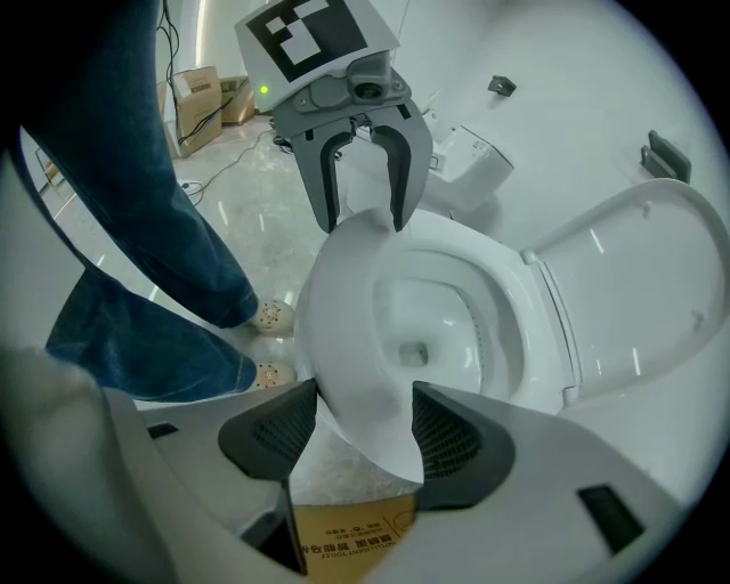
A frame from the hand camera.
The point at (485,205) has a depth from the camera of 75.2cm.
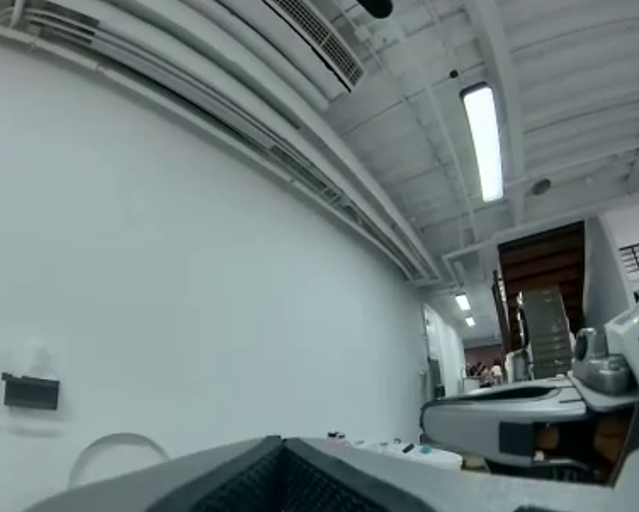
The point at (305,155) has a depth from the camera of 173.1cm.
